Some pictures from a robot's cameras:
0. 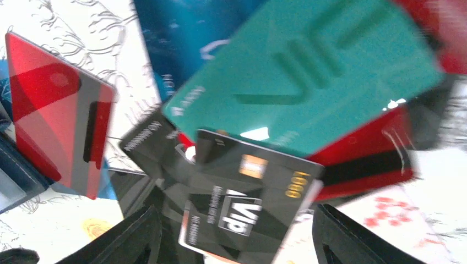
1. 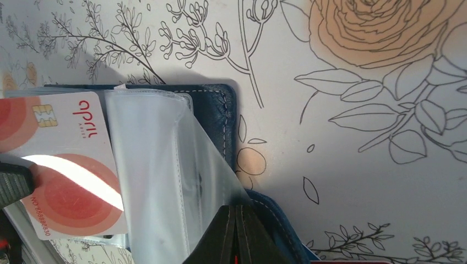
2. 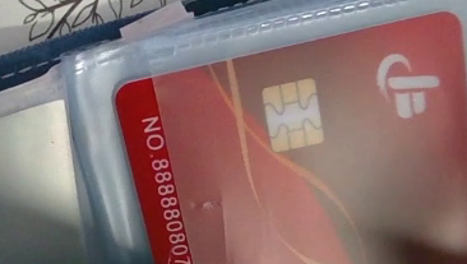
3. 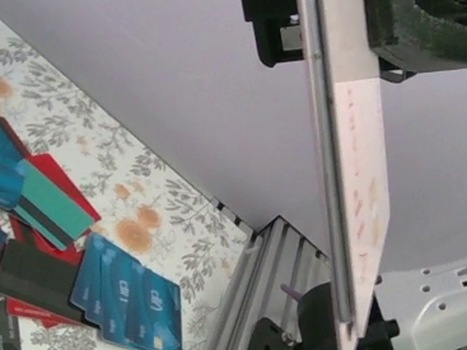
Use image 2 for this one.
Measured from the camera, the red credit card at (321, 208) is 9.6 cm away.
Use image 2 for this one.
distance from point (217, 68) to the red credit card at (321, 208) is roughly 2.9 cm
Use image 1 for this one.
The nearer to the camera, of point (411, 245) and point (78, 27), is point (411, 245).
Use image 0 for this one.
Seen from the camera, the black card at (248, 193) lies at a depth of 11.4 cm.
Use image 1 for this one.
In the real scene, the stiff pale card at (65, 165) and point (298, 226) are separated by 12.1 cm, point to point.
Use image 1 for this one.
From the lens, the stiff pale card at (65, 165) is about 12.5 cm away.
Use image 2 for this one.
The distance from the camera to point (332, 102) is 9.1 cm.
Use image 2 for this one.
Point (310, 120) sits 9.1 cm from the camera.
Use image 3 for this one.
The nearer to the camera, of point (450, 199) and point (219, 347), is point (219, 347).
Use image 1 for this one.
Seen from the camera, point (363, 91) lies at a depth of 6.8 cm.
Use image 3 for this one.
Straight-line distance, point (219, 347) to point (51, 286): 17.0 cm.
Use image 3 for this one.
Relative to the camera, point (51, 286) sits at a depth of 42.7 cm.
